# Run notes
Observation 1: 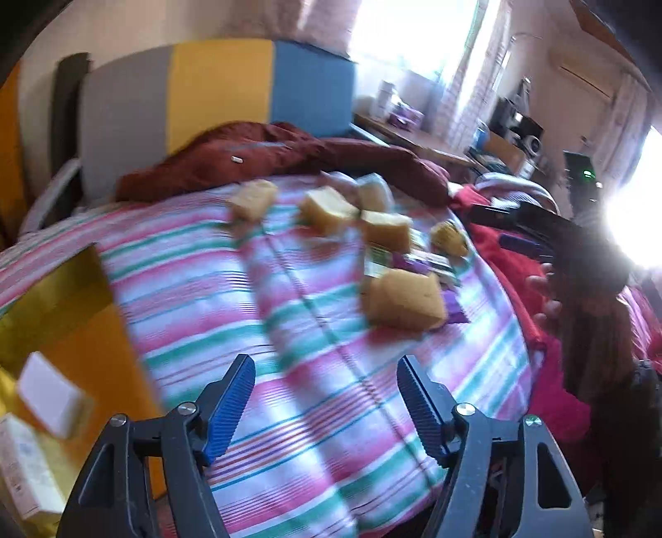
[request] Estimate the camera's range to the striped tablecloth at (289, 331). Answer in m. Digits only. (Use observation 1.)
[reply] 0.252
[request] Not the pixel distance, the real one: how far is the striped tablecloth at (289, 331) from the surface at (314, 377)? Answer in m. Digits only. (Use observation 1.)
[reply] 0.054
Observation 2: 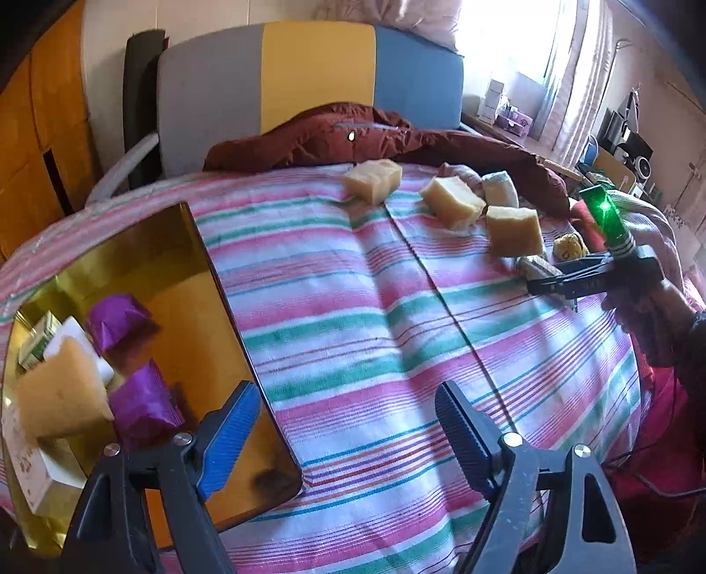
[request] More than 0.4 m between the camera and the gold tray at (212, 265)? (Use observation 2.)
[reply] no
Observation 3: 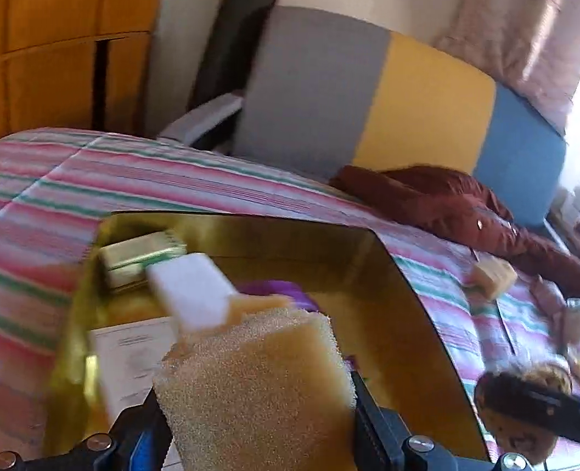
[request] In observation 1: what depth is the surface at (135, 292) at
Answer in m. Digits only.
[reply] 0.235
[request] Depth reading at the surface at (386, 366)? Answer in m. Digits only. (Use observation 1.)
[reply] 0.245
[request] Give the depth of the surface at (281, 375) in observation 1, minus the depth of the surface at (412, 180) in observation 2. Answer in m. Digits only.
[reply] -0.163
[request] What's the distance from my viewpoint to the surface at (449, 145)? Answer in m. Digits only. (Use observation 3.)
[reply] 0.962
